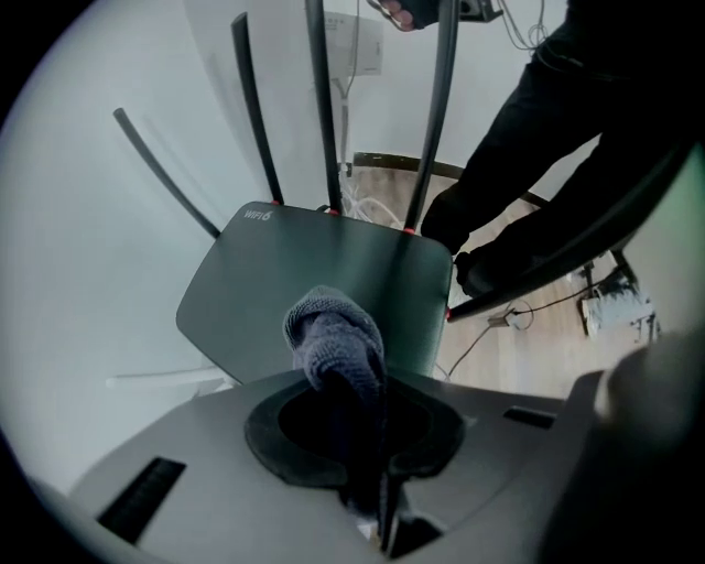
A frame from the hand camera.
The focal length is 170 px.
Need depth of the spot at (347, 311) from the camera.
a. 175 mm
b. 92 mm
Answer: b. 92 mm
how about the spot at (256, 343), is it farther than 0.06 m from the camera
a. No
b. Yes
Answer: b. Yes
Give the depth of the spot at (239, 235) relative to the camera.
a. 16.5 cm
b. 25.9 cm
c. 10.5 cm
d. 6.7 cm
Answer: a. 16.5 cm
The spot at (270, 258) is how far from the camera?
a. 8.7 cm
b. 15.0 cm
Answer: b. 15.0 cm
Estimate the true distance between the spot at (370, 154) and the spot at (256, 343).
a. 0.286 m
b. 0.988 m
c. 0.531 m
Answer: b. 0.988 m
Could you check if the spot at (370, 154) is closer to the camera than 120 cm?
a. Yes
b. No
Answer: a. Yes
